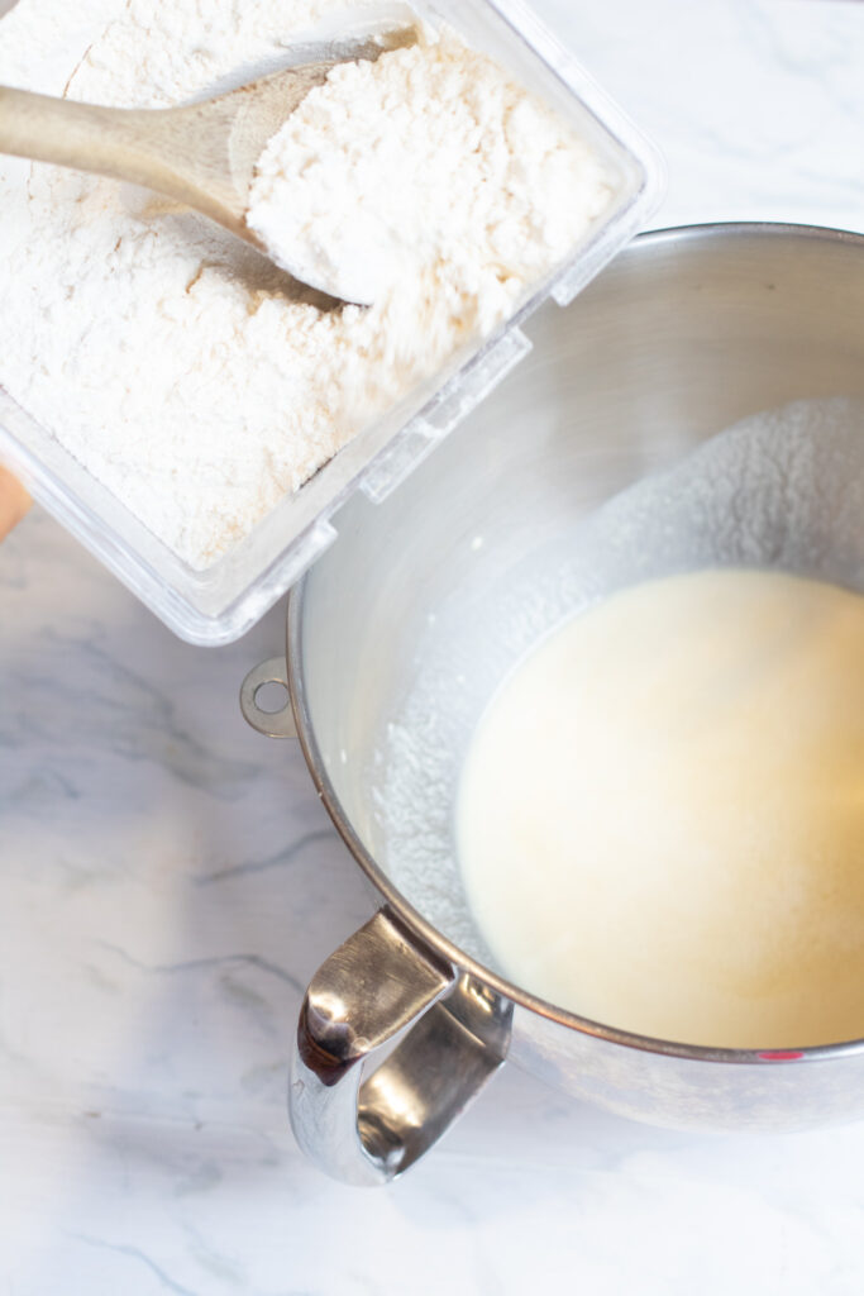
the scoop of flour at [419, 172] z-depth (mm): 517
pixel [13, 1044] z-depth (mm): 645
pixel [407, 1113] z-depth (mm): 553
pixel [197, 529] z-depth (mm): 525
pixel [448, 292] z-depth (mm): 511
